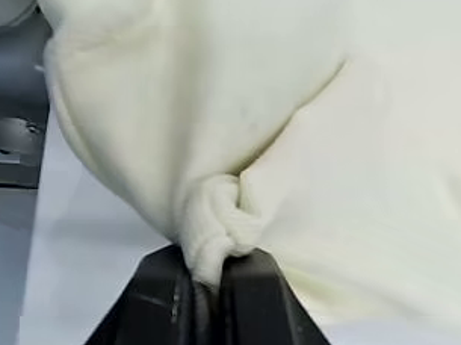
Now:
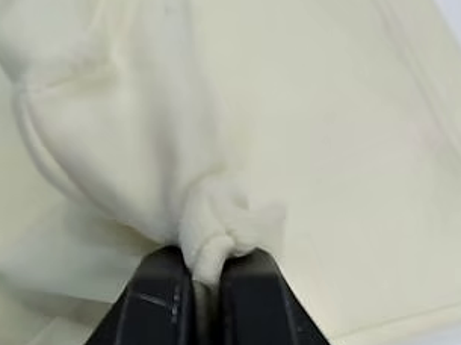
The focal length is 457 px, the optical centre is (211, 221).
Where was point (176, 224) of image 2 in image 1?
moved
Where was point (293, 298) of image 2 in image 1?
on the gripper
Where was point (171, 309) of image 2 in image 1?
on the gripper
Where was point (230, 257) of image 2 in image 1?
on the gripper
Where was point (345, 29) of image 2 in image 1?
out of view
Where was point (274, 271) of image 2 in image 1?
on the gripper
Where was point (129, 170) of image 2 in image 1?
moved
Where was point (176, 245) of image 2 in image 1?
on the gripper
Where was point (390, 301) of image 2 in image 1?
out of view
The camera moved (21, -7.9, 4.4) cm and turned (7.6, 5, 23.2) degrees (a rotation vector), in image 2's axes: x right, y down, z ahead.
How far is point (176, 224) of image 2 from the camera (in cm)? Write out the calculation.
In image 1: it moved, so can't triangulate
Depth ≈ 8.7 cm
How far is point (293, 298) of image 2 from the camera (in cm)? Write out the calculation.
In image 1: it moves with the camera, so can't triangulate
Depth ≈ 7.1 cm
